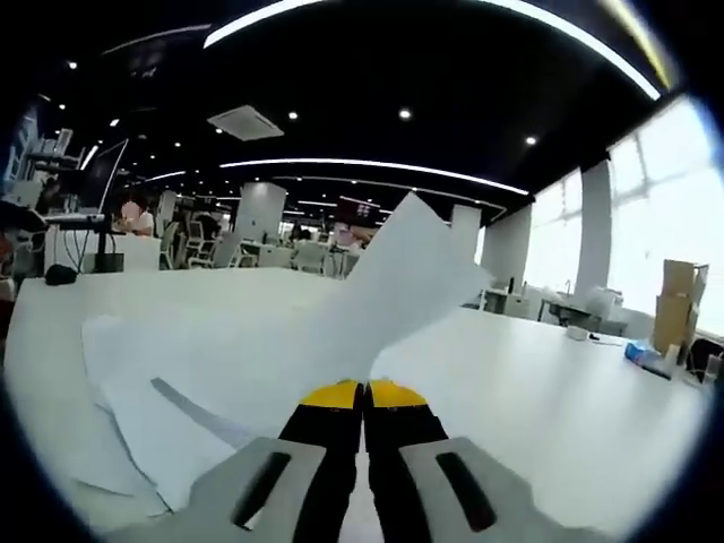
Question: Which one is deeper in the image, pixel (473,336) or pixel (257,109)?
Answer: pixel (257,109)

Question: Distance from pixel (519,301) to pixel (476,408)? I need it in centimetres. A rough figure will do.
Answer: 325

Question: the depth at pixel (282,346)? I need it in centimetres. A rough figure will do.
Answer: 32

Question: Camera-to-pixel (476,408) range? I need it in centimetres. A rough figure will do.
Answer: 23

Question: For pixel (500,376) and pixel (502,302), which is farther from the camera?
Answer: pixel (502,302)

